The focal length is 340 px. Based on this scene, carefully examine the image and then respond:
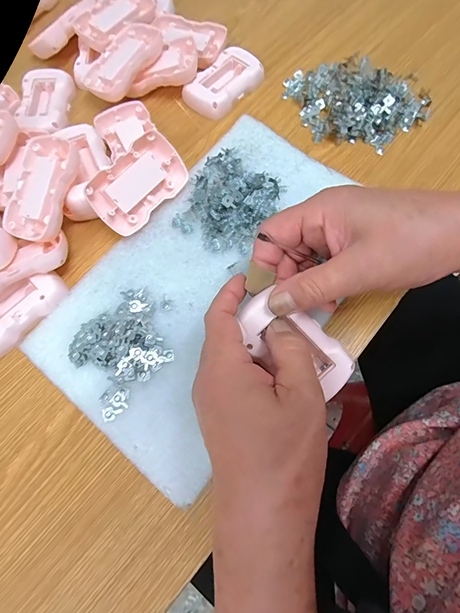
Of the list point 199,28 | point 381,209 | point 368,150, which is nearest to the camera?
point 381,209

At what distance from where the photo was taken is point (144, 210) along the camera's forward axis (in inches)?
12.29

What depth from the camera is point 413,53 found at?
38.5 centimetres

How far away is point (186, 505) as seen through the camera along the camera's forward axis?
23.9 cm

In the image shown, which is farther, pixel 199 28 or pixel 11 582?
pixel 199 28

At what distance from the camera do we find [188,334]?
0.277 meters

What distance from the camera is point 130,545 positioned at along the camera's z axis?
24.1 cm

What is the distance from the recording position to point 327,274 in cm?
19.8

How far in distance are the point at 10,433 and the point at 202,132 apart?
330mm

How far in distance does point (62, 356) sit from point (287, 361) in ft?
0.613

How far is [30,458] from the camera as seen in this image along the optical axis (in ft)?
0.852

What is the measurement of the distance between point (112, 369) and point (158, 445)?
0.226ft

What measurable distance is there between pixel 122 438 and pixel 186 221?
0.618 feet

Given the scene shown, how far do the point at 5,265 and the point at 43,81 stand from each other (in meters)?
0.234

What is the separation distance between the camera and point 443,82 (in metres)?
0.365

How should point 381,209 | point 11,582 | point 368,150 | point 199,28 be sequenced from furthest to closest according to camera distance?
point 199,28, point 368,150, point 11,582, point 381,209

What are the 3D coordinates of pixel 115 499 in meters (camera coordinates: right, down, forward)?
(-0.085, 0.142, 0.250)

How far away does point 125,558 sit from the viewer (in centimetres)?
23.9

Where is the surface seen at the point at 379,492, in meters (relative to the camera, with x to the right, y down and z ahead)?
(0.131, 0.163, 0.298)

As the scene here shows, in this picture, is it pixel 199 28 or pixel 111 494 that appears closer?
pixel 111 494

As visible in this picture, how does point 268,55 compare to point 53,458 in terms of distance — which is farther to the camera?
point 268,55

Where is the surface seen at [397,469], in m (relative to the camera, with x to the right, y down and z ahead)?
(0.145, 0.141, 0.294)

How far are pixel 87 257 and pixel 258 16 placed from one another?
37.1cm
